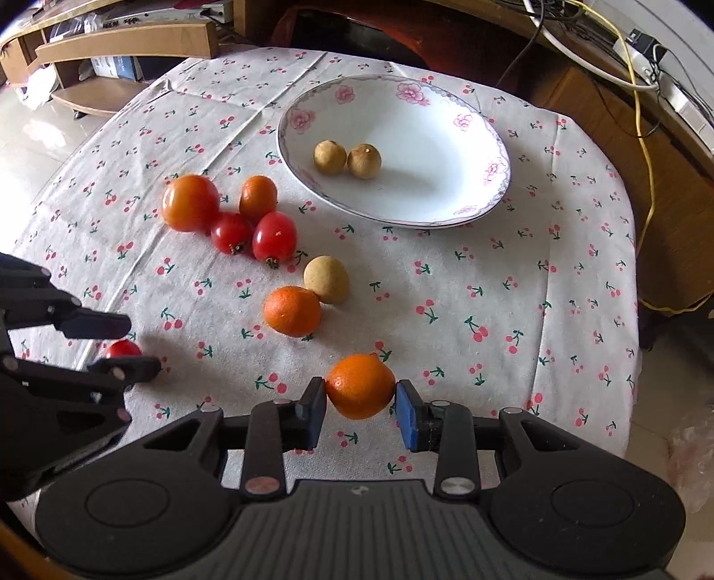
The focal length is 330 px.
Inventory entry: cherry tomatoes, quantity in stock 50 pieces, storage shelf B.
### What's the z-distance of the point at (191, 57) from the camera? A rough figure will do. Write numbers in words.
thirty-two centimetres

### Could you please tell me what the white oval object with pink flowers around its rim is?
A floral plate

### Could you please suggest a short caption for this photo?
Robot gripper with fruit on a table

### Which one is more in the foreground, the large orange-red tomato at (191, 202) or the point at (570, 482)?
the point at (570, 482)

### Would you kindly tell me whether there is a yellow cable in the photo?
Yes, there is a yellow cable on the right side of the photo.

### Identify the one closer to the camera: the white plate at (446, 192) or the pale tan round fruit at (327, 279).
the pale tan round fruit

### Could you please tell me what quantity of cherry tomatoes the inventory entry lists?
The inventory entry lists 50 pieces of cherry tomatoes.

